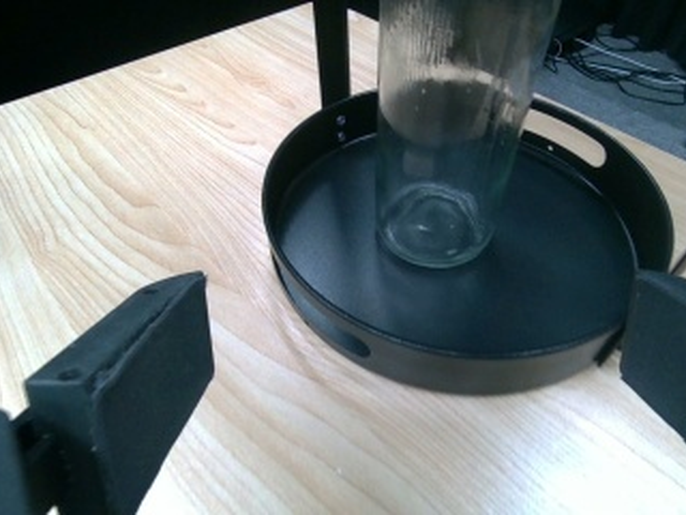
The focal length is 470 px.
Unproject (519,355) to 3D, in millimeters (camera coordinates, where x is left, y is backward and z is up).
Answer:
(-83, -212, -45)

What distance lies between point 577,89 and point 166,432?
1.905 meters

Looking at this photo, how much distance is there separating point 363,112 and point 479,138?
0.163 m

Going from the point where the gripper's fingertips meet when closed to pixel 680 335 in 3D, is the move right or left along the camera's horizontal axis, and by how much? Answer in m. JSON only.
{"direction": "right", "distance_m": 0.043}

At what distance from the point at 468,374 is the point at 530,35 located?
156 mm

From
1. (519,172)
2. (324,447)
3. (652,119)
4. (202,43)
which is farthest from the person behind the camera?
(652,119)

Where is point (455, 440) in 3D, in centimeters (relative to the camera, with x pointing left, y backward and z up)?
(-5.6, -22.8, -9.1)

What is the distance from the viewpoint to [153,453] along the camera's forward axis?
73mm

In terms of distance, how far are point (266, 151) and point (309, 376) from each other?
0.676 ft

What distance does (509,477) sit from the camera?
216 mm

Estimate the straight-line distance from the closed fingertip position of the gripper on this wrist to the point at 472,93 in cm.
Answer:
13.7

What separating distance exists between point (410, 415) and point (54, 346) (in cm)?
20.3

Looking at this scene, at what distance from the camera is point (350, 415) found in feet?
0.783

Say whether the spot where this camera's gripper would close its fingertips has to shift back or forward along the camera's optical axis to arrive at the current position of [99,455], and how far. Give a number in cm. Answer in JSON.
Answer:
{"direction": "back", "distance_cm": 5.1}

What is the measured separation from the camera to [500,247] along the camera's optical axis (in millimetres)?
309

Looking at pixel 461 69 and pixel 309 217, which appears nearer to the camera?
pixel 461 69

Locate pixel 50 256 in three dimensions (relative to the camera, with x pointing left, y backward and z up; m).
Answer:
(0.193, -0.318, 0.001)

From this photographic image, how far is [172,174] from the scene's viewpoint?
0.370m

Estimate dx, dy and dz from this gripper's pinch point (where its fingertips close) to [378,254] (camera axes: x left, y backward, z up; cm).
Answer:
(-0.8, -19.5, 0.9)

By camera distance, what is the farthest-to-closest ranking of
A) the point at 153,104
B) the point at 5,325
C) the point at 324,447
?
the point at 153,104
the point at 5,325
the point at 324,447

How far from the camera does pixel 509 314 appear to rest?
27.4 centimetres

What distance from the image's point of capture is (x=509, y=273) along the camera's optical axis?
0.965ft

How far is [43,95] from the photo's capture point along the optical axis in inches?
17.61

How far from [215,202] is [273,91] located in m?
0.155

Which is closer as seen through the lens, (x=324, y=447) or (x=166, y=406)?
(x=166, y=406)

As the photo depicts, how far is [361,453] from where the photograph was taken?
226 mm

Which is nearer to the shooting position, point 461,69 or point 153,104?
point 461,69
